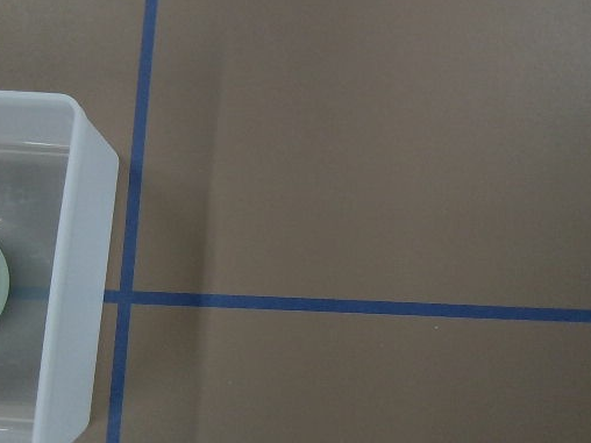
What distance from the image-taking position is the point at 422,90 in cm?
43.9

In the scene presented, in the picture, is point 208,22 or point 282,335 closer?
point 282,335

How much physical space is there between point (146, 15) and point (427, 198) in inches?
10.81

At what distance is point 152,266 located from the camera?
42.4cm

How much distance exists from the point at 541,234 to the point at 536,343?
85 mm

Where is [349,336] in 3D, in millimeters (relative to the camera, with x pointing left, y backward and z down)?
(-42, -416, 89)

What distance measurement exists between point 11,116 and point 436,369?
0.36m

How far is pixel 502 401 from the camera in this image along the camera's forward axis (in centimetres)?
40.9

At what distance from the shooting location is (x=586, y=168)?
0.43 meters

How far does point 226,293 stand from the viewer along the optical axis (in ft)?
1.38

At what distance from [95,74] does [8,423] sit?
0.917 feet

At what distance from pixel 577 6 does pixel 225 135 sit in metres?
0.31

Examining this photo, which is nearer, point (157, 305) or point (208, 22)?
point (157, 305)

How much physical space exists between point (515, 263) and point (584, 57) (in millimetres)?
181

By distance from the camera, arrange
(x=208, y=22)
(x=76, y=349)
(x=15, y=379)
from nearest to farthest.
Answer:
(x=76, y=349)
(x=15, y=379)
(x=208, y=22)

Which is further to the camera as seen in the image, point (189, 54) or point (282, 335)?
point (189, 54)

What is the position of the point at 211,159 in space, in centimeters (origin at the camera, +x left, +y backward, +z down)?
(6.7, -43.3, -4.9)

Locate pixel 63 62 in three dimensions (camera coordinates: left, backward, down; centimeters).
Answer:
(19.0, -44.4, -13.0)

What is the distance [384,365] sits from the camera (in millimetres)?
413

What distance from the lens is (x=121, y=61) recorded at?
0.44m

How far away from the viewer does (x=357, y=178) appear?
43.1cm

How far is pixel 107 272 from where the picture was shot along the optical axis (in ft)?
1.39

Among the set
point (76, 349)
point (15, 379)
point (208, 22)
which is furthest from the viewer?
point (208, 22)
